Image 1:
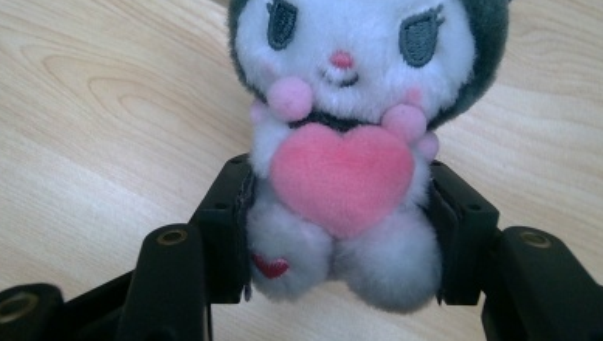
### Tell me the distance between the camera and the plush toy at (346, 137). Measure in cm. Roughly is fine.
Approximately 6 cm.

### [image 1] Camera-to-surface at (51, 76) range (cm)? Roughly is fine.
Approximately 20 cm.

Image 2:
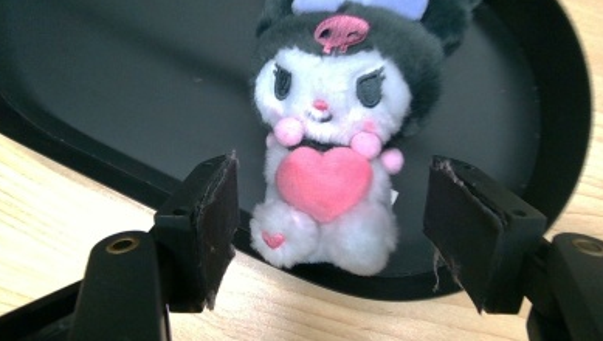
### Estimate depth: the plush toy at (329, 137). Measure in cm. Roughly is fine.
Approximately 12 cm.

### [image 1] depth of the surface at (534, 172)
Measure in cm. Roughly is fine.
Approximately 20 cm.

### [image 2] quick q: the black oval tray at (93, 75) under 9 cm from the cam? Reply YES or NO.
NO.

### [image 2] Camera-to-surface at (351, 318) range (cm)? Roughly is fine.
Approximately 16 cm.

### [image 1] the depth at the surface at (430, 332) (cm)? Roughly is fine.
Approximately 20 cm.

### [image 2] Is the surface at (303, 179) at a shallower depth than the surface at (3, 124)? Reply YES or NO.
YES.

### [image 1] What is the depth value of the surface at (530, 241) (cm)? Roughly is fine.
Approximately 7 cm.

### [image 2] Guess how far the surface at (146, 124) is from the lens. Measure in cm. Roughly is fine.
Approximately 17 cm.

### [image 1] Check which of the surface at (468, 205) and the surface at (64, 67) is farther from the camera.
The surface at (64, 67).

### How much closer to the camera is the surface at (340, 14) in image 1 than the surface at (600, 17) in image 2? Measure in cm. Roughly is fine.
10 cm.

